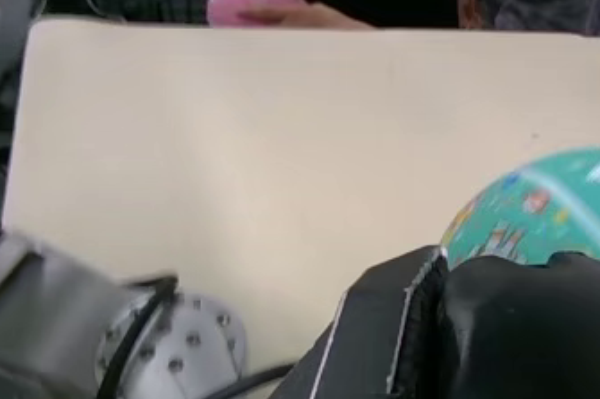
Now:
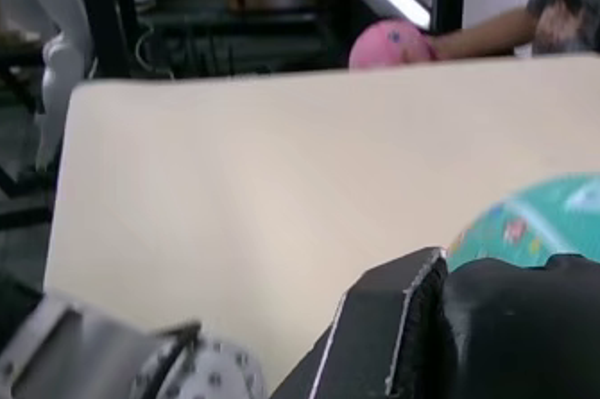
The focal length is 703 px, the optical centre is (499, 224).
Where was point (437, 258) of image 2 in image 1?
on the gripper
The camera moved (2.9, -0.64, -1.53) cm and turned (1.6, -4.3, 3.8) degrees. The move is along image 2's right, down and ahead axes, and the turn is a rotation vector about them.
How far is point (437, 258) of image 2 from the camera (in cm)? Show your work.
Same point in image 1: it moves with the camera, so can't triangulate
Depth by eye ≈ 9.1 cm
